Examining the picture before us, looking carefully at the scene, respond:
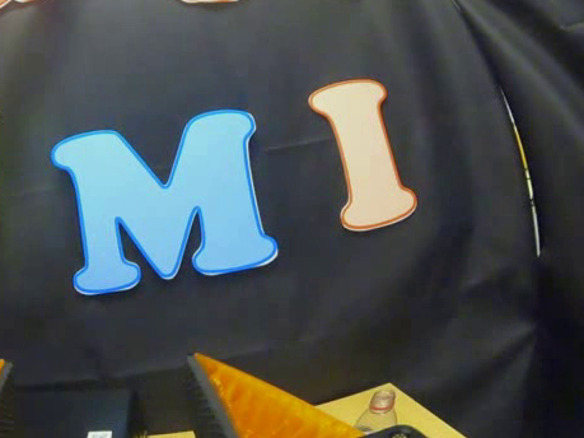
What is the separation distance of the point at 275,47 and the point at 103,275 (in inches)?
20.50

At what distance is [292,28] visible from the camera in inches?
26.10

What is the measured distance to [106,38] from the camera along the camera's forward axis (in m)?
0.553

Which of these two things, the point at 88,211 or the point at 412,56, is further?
the point at 412,56

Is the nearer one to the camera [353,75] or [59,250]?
[59,250]

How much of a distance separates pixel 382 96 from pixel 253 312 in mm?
482

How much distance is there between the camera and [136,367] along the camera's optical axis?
0.613 meters

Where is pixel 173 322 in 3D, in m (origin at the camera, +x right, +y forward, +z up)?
(-0.182, 0.628, -0.193)

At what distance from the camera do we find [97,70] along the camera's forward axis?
0.551 m

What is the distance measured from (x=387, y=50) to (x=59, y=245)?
2.370 feet

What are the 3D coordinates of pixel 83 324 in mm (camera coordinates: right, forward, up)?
(-319, 572, -200)

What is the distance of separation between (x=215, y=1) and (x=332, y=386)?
82.3 cm

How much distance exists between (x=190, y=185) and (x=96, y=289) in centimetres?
24.2

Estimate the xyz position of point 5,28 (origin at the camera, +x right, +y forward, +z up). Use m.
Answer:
(-0.442, 0.487, 0.377)

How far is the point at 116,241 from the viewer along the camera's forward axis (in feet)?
1.920

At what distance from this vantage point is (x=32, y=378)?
543mm

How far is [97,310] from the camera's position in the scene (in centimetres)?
57.9

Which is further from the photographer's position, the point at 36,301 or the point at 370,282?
the point at 370,282

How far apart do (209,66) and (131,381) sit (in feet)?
2.010

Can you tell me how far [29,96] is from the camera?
0.515 meters

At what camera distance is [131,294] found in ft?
1.959
